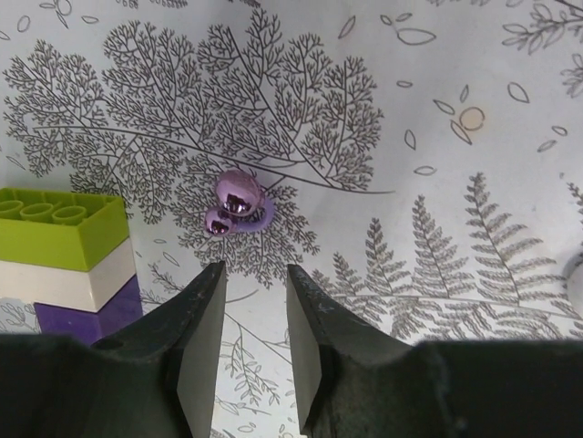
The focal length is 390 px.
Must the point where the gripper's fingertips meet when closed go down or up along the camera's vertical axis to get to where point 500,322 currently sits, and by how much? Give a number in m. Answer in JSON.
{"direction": "down", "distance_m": 0.020}

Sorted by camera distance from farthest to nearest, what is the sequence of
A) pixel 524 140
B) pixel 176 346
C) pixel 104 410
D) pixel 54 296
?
pixel 54 296
pixel 524 140
pixel 176 346
pixel 104 410

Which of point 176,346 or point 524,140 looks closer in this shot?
point 176,346

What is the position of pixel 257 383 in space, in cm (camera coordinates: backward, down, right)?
(-19.7, 8.3, -1.8)

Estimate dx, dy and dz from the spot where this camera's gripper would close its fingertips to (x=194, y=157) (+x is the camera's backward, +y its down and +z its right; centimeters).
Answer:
(-0.4, -4.5, -2.4)

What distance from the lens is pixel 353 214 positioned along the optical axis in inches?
5.95

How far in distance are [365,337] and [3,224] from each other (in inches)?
5.61

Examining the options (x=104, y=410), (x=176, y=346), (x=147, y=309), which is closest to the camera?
(x=104, y=410)

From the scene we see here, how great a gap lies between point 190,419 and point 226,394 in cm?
14.1

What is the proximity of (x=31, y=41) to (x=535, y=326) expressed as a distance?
0.734 ft

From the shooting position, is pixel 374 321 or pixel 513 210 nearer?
pixel 513 210

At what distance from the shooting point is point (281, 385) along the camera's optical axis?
0.638 ft

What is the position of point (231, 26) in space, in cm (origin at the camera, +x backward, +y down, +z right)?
(-13.0, -6.4, -2.0)

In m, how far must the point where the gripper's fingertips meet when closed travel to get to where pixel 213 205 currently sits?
0.033

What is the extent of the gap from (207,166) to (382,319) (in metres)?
0.097

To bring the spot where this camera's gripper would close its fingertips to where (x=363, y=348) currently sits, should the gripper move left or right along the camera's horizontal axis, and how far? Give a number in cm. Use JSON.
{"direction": "right", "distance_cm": 2.8}

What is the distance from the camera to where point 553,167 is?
0.133 m

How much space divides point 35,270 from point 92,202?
35 millimetres

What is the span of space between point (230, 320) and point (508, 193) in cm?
12.5

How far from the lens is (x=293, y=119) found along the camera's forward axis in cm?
14.0

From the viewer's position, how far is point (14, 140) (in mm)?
163

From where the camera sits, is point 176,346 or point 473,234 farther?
point 473,234

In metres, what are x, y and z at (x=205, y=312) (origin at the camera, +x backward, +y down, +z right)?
(-0.095, 0.023, -0.021)

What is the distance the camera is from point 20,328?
0.214 metres

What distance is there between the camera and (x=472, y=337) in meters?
0.164

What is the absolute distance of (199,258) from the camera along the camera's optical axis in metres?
0.171

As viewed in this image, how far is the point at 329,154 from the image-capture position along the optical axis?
0.143 metres
